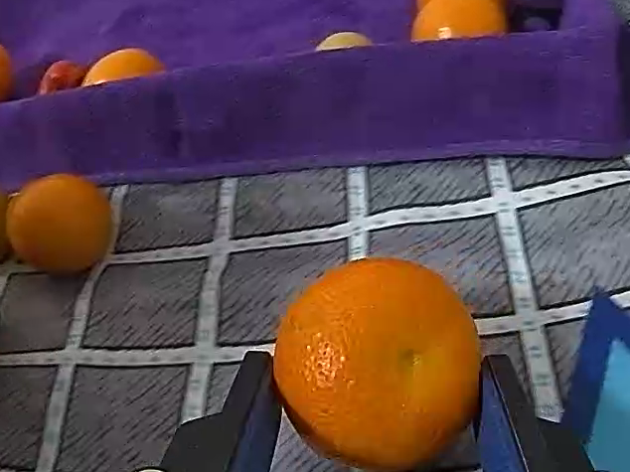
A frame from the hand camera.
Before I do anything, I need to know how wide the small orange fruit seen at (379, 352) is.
3.7 cm
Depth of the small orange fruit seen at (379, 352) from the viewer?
10.1 cm
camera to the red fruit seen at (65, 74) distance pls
22.4 cm
